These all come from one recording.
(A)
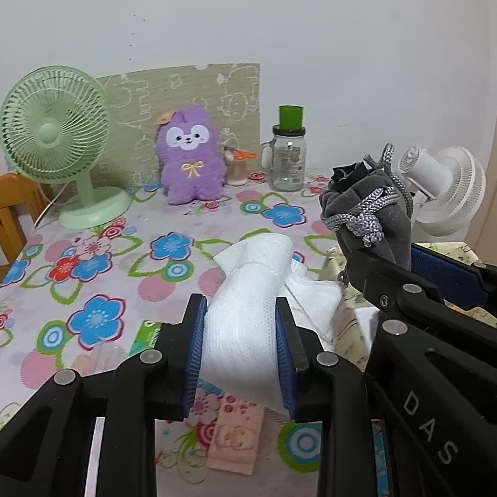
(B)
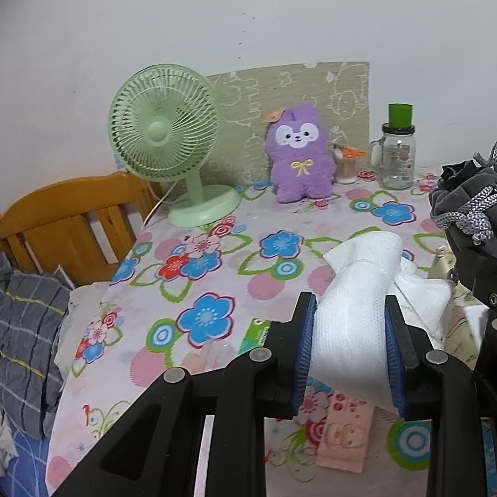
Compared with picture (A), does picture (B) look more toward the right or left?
left
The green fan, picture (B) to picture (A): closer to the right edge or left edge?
left edge
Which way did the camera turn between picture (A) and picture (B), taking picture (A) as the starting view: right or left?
left
